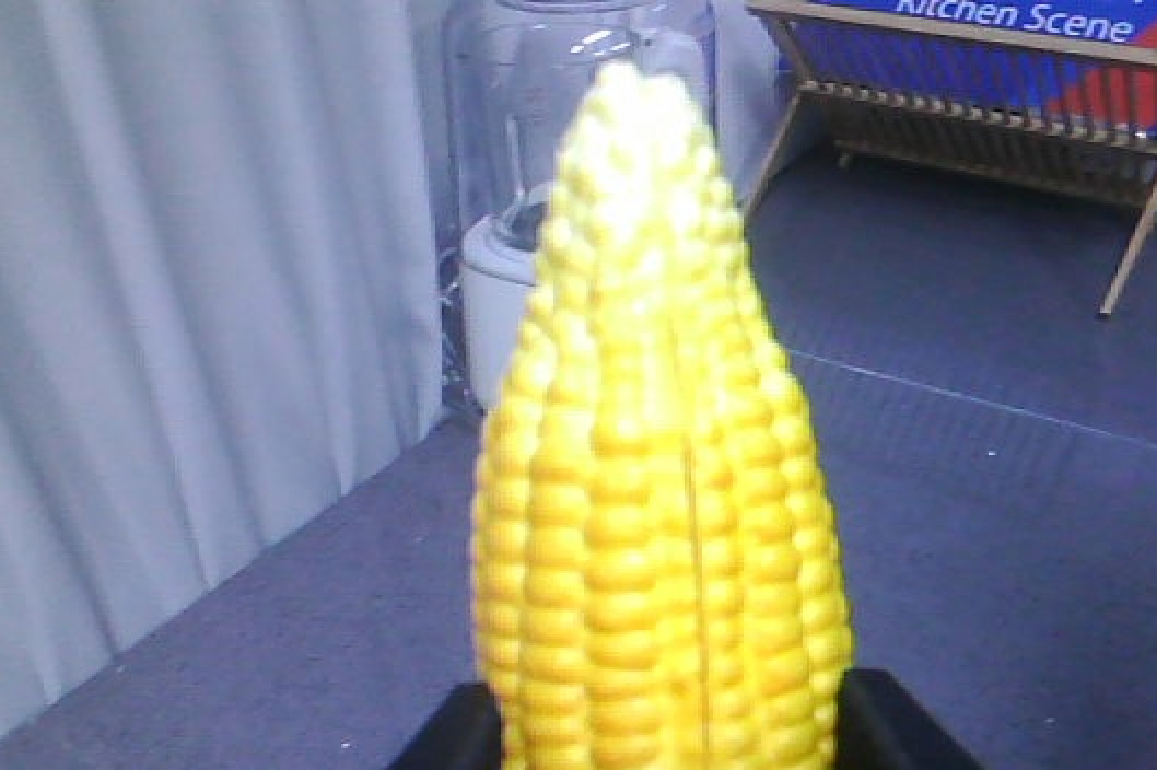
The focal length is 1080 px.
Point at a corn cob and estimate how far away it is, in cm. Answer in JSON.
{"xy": [659, 504], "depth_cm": 10.6}
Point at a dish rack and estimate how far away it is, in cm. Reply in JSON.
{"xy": [987, 112], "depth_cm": 123.1}
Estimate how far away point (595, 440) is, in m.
0.11
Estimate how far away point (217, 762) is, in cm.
62.9
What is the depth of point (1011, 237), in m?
1.24
